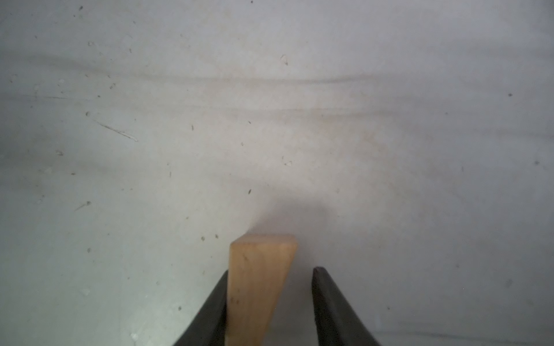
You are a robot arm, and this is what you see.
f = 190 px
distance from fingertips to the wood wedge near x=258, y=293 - 0.027 m
